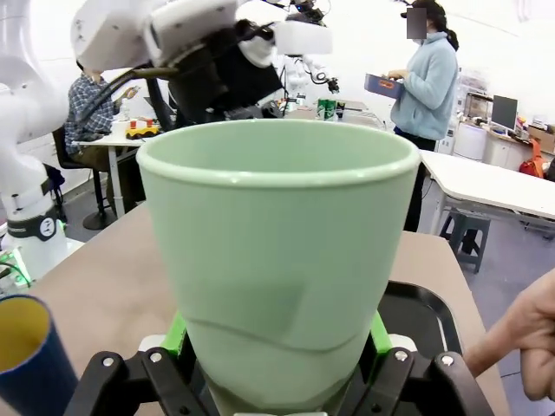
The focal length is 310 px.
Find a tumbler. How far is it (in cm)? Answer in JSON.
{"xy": [282, 260], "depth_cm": 6.2}
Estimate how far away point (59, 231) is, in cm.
55.3
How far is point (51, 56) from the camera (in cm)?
201.9
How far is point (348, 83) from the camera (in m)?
3.708
